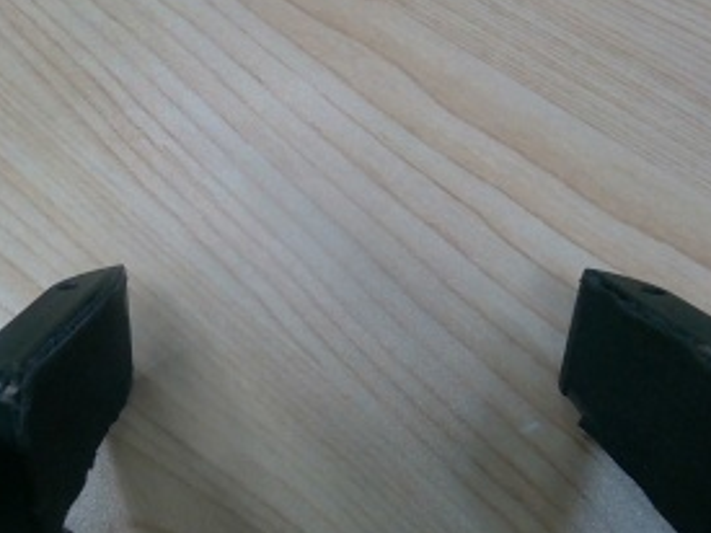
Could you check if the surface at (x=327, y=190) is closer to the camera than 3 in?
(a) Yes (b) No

b

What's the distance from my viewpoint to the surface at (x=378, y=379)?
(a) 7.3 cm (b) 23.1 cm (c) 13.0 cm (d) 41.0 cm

c

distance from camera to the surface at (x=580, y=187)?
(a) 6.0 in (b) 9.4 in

a

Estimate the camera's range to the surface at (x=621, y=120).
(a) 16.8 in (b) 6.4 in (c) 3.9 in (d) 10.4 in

b

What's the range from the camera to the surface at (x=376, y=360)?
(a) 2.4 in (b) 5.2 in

b

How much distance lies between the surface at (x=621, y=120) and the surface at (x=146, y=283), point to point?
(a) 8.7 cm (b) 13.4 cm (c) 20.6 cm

b

